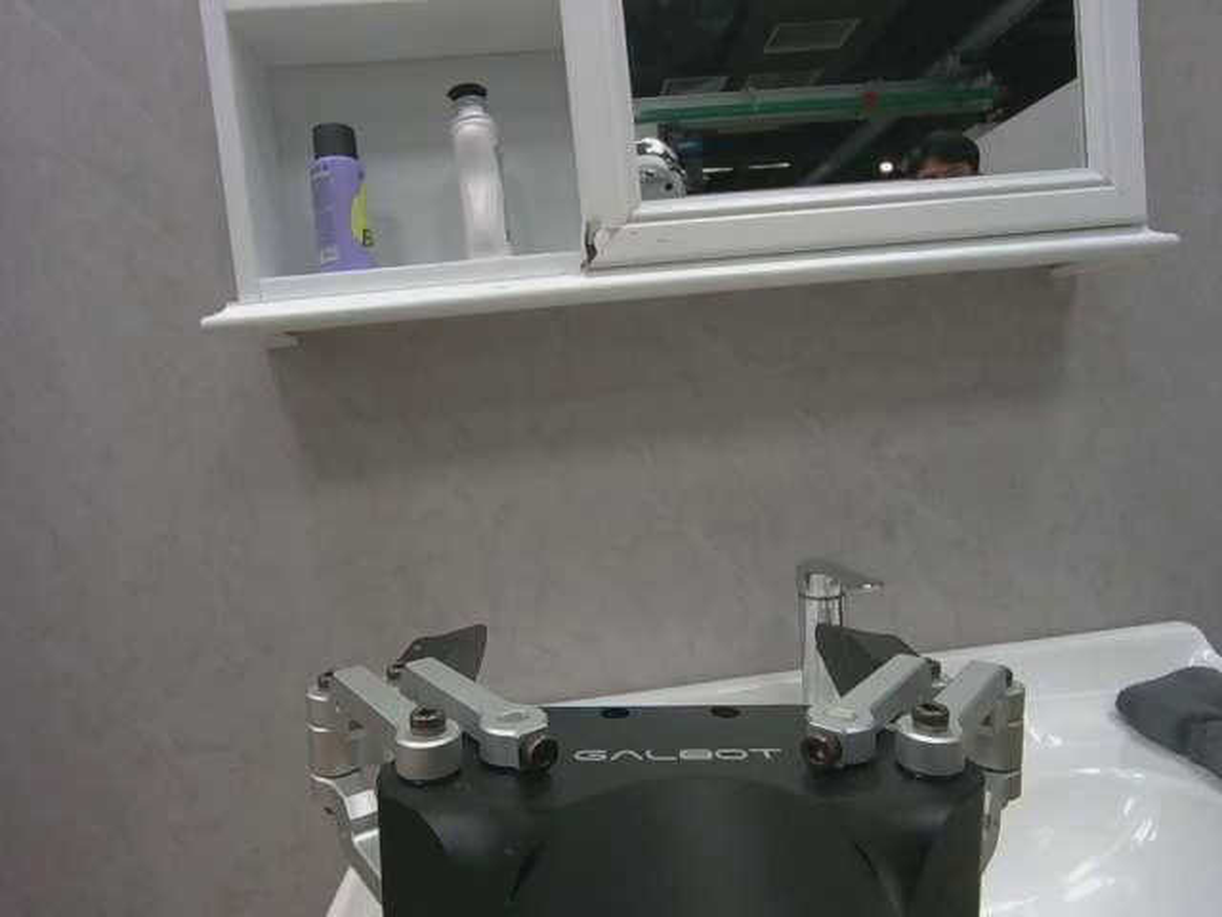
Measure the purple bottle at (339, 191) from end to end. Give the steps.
Real size ≈ 11.5 cm
Edge pixels: (334, 125), (347, 270)
Size in the image = √((347 − 334)² + (270 − 125)²) = 146 px
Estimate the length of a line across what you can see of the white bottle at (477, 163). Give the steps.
Real size ≈ 14.1 cm
Edge pixels: (469, 85), (488, 256)
Size in the image = √((488 − 469)² + (256 − 85)²) = 172 px
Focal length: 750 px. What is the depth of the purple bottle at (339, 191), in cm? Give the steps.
Depth = focal length × real size / size in the image = 750 × 11.5 / 146 = 59.1 cm
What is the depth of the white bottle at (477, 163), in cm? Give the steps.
Depth = focal length × real size / size in the image = 750 × 14.1 / 172 = 61.5 cm
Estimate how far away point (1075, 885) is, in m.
0.594
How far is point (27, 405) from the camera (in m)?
0.671
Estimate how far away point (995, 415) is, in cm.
74.4
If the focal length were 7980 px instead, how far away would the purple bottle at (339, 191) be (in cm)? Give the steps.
Depth = focal length × real size / size in the image = 7980 × 11.5 / 146 = 628.6 cm
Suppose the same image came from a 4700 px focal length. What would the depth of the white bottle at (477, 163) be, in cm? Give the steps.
Depth = focal length × real size / size in the image = 4700 × 14.1 / 172 = 385.3 cm
